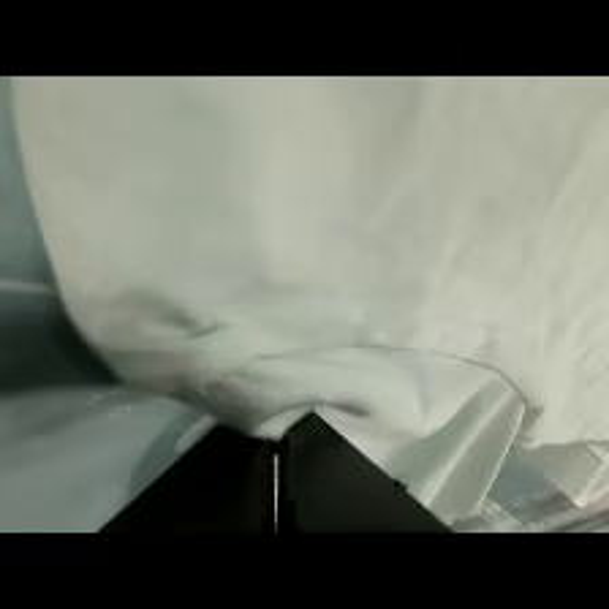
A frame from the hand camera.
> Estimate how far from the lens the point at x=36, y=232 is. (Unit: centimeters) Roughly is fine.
Roughly 12 cm
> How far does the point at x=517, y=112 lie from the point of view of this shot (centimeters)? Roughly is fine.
Roughly 17 cm
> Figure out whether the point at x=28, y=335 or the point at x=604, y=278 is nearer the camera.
The point at x=28, y=335
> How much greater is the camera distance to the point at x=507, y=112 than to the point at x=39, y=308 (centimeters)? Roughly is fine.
Roughly 4 cm
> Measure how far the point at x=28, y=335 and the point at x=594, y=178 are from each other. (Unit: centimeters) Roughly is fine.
Roughly 18 cm
